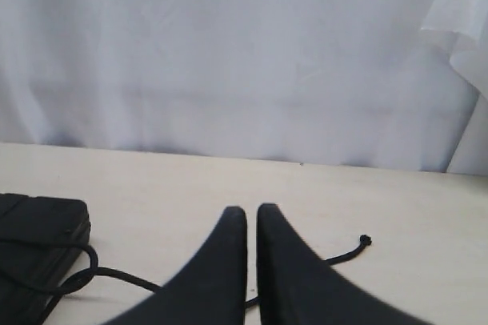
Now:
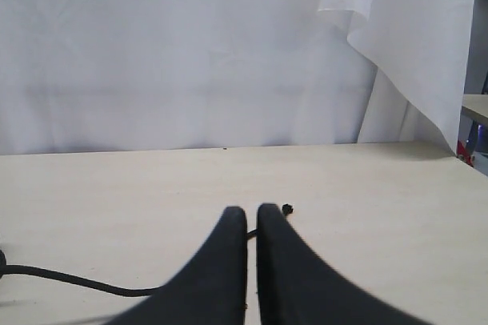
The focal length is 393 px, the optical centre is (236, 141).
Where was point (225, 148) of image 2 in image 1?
[301, 163]
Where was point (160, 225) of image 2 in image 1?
hidden
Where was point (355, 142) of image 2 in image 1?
[444, 171]
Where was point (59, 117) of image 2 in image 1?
[149, 118]
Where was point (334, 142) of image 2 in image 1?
[419, 169]
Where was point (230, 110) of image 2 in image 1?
[312, 125]
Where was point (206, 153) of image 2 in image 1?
[283, 166]
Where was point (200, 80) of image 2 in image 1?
[284, 94]
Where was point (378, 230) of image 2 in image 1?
[465, 278]
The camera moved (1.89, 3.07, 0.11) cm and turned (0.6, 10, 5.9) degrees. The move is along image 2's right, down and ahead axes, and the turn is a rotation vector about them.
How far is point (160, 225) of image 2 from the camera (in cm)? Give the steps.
Match in image 1: hidden, so can't triangulate
Estimated depth ≈ 51.7 cm
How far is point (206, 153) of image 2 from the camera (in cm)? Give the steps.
Match in image 1: (283, 166)
Lens distortion: small
Without the rotation = (283, 166) rotated by (-0.6, -10, -5.9) degrees = (217, 169)
Shift in y = 169 - 153 = 16 px
Pixels from centre = 169 - 141 = 28 px
Depth = (focal length * move down - pixels from centre * move ahead) / shift = (393 * 3.07 - 28 * 0.11) / 16 = (1206.51 - 3.08) / 16 = 1203.43 / 16 = 75.2 cm
